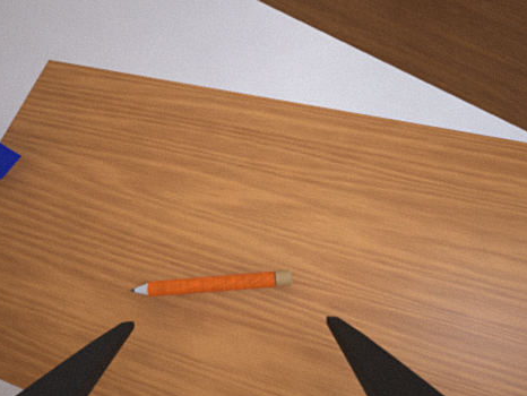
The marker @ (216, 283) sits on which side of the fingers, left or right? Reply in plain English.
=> Horizontally, the marker @ (216, 283) is offset from the gripper to the left.
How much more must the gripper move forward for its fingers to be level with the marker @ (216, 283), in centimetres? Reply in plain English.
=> For the fingertips to be even with the marker @ (216, 283), the arm must advance 11.1 centimetres.
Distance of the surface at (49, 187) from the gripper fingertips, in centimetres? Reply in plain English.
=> The Euclidean distance from the gripper fingertips to the surface at (49, 187) is 27.7 centimetres.
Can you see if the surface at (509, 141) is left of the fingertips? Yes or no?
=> no
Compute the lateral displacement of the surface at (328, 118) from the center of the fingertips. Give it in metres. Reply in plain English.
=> To line the gripper up with the surface at (328, 118), it needs to move 0.093 metres right.
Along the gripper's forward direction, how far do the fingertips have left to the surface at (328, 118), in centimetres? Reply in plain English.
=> The surface at (328, 118) lies ahead of the gripper tips, along the gripper axis, by 18.1 centimetres.
